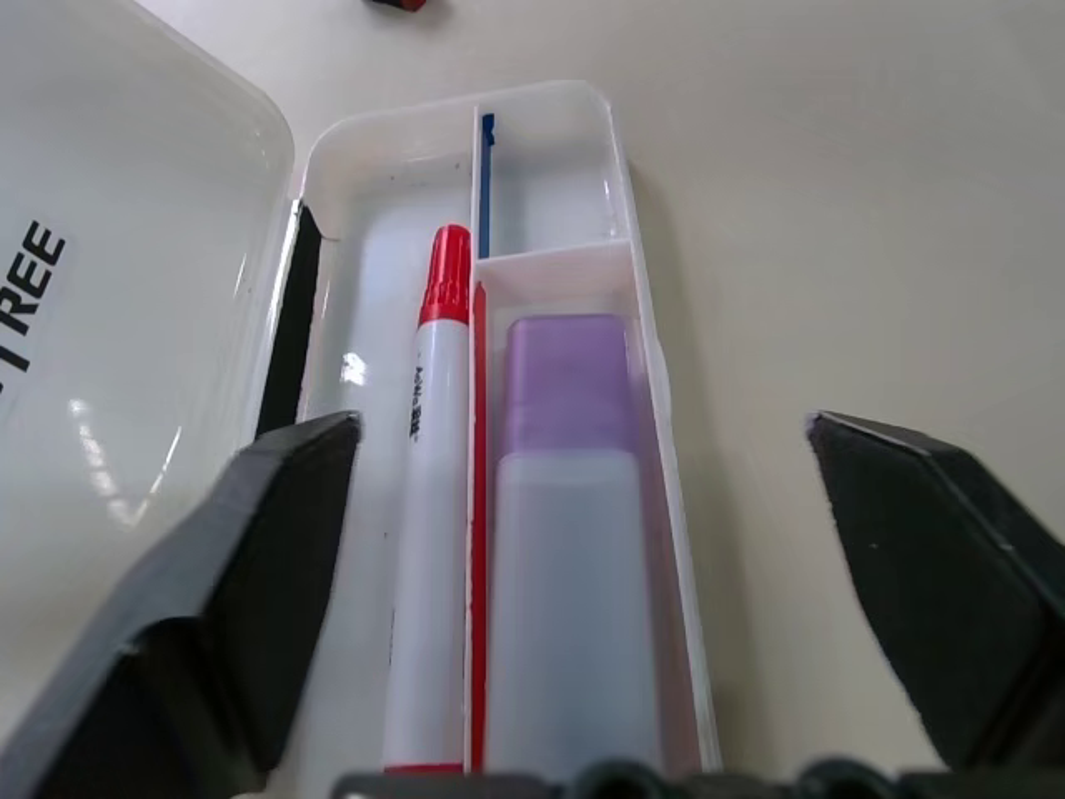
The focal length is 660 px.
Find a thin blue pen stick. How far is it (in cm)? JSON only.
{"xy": [486, 190], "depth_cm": 17.6}
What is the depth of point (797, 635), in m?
0.119
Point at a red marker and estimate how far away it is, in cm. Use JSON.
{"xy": [430, 501], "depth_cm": 13.2}
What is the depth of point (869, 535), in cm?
8.6
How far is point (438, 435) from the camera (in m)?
0.137
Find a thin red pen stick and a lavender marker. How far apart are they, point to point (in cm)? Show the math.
Thin red pen stick: at (478, 533), depth ≈ 12.6 cm
Lavender marker: at (566, 551), depth ≈ 12.0 cm
Gap across the image ≈ 1.7 cm
Depth gap = 12.6 - 12.0 = 0.6 cm
Total distance = √(gap across the image² + depth gap²) = √(1.7² + 0.6²) = 1.8 cm
